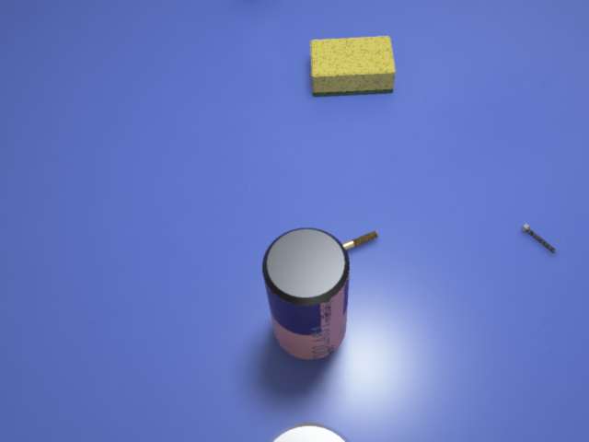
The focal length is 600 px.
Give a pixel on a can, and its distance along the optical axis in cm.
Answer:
(307, 291), 43.5 cm

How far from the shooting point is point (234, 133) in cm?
68.2

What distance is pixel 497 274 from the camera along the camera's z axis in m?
0.570

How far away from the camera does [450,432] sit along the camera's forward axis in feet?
1.621

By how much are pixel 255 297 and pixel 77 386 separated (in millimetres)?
175

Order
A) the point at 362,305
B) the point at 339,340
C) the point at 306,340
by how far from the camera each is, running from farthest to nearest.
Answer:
the point at 362,305 > the point at 339,340 > the point at 306,340

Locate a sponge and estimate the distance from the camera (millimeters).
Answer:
(352, 66), 681 millimeters

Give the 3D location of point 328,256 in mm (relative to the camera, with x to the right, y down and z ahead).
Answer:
(25, 27, 450)

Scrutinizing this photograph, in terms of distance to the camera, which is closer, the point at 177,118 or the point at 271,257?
the point at 271,257

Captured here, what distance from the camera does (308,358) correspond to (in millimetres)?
526

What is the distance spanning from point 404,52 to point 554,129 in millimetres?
200

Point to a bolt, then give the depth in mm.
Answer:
[537,238], 583 mm

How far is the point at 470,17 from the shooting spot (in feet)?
2.525

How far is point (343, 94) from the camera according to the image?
0.702 metres

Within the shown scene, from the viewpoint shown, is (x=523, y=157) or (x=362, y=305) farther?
(x=523, y=157)

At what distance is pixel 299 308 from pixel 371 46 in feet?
1.250

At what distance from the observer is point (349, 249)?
585 millimetres

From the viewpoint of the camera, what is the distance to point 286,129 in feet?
2.237

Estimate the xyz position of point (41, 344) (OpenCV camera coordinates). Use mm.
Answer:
(-233, 114, 554)

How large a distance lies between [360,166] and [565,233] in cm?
21.6
